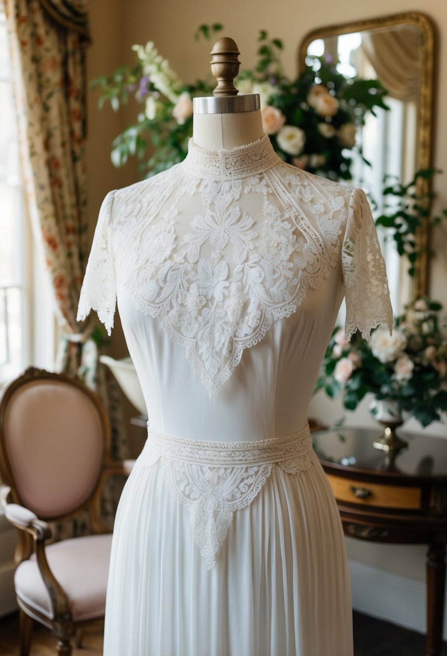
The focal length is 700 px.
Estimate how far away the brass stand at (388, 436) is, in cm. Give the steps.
Endpoints: (373, 443), (407, 443)
Physical size ≈ 12.4 cm
Apparent size = 407 - 373 = 34 px
Distance from the camera = focal length · physical size / apparent size = 700 · 12.4 / 34 = 255.3 cm
